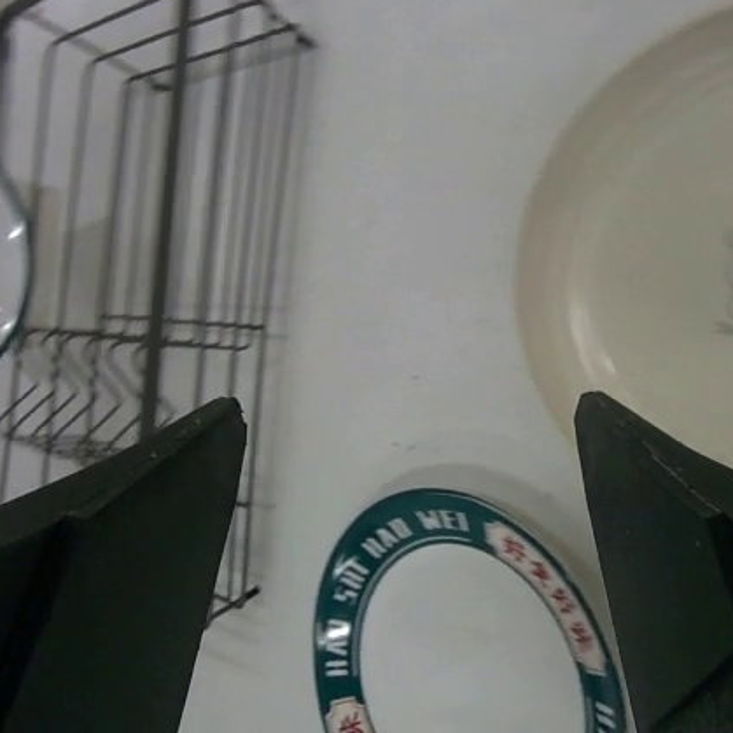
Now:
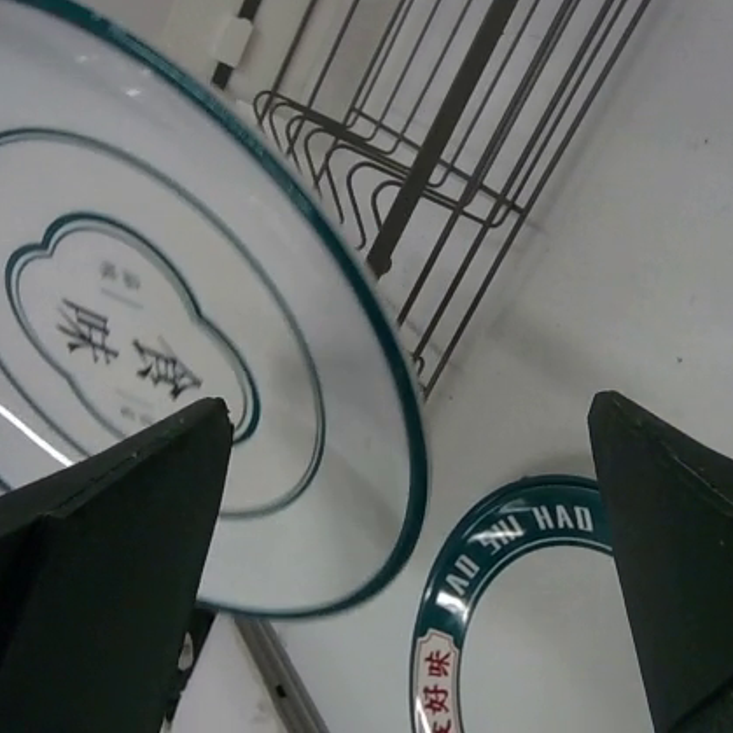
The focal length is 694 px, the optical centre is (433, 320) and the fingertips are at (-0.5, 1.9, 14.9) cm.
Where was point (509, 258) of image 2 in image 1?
[270, 370]
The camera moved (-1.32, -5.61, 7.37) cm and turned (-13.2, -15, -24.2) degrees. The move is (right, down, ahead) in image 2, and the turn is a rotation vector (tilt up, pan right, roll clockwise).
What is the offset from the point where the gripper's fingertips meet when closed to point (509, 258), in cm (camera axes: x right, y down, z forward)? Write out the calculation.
Same point in image 1: (270, 370)
Lens distortion: small
Corrected for the turn = (270, 370) rotated by (13.2, 15, 24.2) degrees = (476, 181)
Parallax in y = 181 - 258 = -77 px
Pixels from centre = 181 - 320 = -139 px
Depth = (focal length * move down - pixels from centre * move ahead) / parallax = (694 * (-5.61) - (-139) * 7.37) / (-77) = (-3893.34 - (-1024.43)) / (-77) = -2868.91 / (-77) = 37.3 cm
Right of the camera = (x - centre x) * depth / focal length = (509 - 433) * 37.3 / 694 = 4.1 cm
Down from the camera = (y - centre y) * depth / focal length = (258 - 320) * 37.3 / 694 = -3.3 cm
From the fingertips = (right, down, depth) - fingertips = (4.1, -3.3, 37.3) - (-0.5, 1.9, 14.9) = (4.6, -5.2, 22.4) cm
Is that point where the fingertips would close? no
